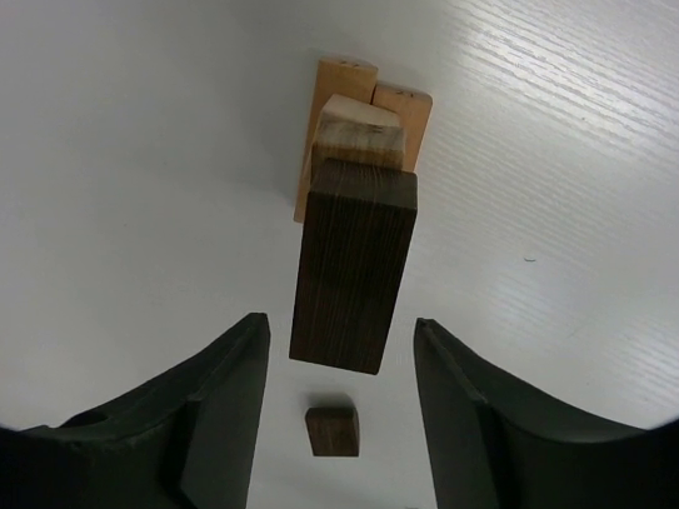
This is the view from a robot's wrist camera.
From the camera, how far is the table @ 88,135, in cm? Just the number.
24.3
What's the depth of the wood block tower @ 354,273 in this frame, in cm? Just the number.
14.2
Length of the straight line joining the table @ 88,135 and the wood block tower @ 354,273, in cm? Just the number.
17.6
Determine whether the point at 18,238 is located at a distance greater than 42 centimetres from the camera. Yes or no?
No
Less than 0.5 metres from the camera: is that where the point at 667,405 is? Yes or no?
Yes
